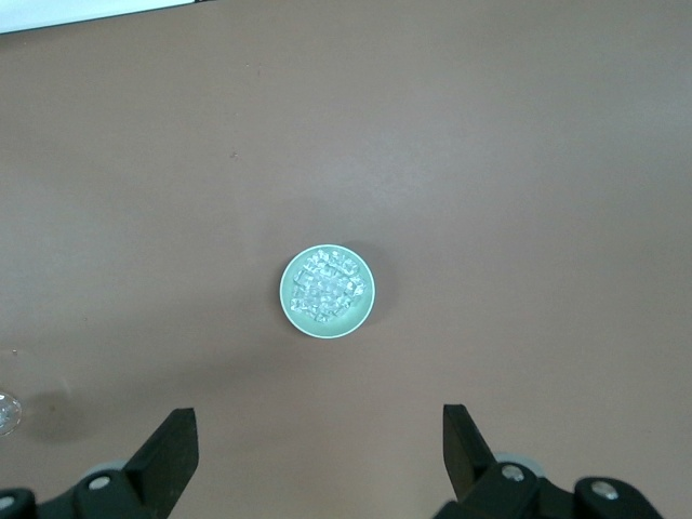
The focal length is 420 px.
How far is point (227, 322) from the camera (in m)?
0.639
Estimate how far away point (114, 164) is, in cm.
61.1
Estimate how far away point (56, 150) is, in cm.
60.5
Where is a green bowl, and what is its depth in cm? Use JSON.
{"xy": [340, 327], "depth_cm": 61.3}
